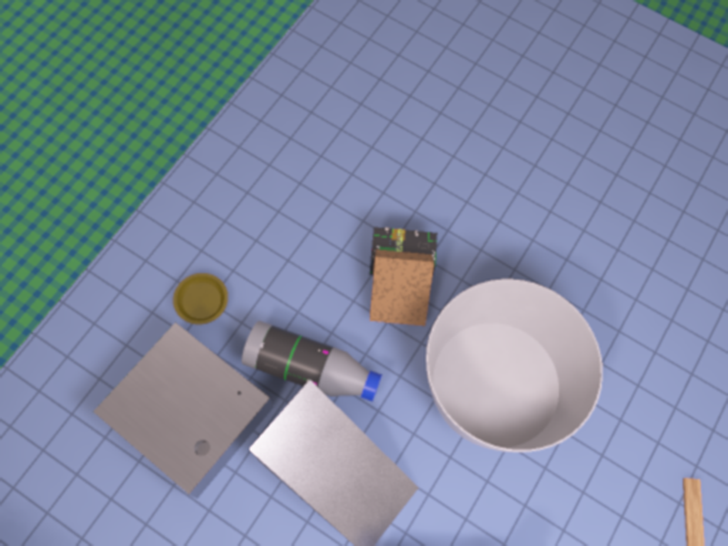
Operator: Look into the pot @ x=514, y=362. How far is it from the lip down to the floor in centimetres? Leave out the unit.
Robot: 9.1
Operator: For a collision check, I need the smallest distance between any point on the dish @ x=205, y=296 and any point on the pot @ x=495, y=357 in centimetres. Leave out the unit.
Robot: 22.6
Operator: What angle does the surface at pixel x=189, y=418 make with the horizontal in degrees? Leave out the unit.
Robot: 0
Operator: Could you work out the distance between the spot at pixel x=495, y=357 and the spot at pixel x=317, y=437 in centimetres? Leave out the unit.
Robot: 21.7
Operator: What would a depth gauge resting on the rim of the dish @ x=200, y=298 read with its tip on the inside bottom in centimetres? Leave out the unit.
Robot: 0.7
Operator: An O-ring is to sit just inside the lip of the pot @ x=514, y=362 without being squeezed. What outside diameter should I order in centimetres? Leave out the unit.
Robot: 16.5
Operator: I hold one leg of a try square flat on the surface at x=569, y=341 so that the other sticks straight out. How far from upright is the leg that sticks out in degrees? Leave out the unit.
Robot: 80
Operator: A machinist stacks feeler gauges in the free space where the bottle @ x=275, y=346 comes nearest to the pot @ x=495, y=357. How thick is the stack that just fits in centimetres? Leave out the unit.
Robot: 4.8
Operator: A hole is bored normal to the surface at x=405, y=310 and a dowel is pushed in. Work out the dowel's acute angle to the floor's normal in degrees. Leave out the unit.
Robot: 45
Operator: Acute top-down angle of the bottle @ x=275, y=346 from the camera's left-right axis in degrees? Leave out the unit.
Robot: 20
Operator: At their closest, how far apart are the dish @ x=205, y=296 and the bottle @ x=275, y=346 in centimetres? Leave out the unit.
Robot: 4.4
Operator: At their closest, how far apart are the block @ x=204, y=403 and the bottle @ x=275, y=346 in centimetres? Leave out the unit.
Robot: 1.2
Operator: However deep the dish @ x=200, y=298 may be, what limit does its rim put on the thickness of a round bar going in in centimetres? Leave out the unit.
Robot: 5.1
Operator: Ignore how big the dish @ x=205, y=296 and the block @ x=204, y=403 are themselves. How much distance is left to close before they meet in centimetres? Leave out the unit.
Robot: 1.2
